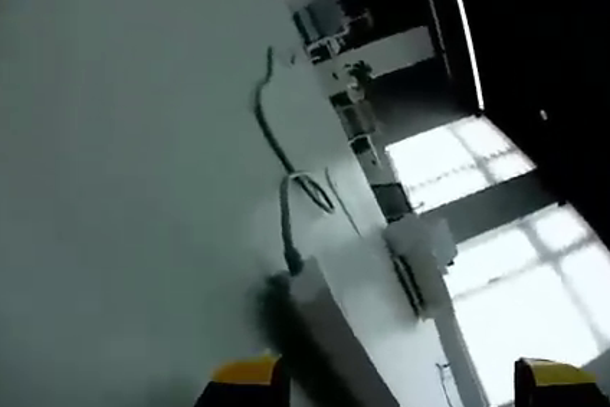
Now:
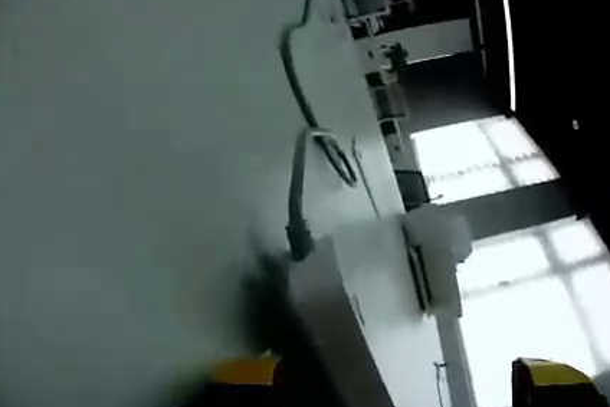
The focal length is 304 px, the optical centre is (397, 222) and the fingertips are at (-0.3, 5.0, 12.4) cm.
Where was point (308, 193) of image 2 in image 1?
[295, 226]
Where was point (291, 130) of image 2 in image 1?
[270, 174]
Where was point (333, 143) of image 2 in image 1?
[309, 179]
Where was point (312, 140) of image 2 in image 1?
[292, 182]
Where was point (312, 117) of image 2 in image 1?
[289, 163]
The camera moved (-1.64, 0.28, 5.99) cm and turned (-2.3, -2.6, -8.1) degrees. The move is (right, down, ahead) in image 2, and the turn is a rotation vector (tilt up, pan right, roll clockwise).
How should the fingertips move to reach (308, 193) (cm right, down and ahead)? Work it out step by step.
Match in image 1: (295, 226)
Lens distortion: small
With the camera's turn undone = (295, 226) rotated by (2.3, 2.6, 8.1) degrees = (311, 201)
Disparity in y = 201 − 193 = 8 px, too small to triangulate
Depth by eye ≈ 22.8 cm
Right of the camera ≈ -6.9 cm
Down from the camera ≈ -2.3 cm
Offset = (right, down, depth) − fingertips = (-6.9, -2.3, 22.8) − (-0.3, 5.0, 12.4) = (-6.6, -7.3, 10.4) cm
Between the fingers? no
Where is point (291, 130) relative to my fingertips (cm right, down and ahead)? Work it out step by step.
Match in image 1: (270, 174)
Lens distortion: too large to triangulate
Depth by eye ≈ 21.8 cm
Right of the camera ≈ -8.3 cm
Down from the camera ≈ -7.2 cm
Offset = (right, down, depth) − fingertips = (-8.3, -7.2, 21.8) − (-0.3, 5.0, 12.4) = (-8.0, -12.2, 9.4) cm
Between the fingers? no
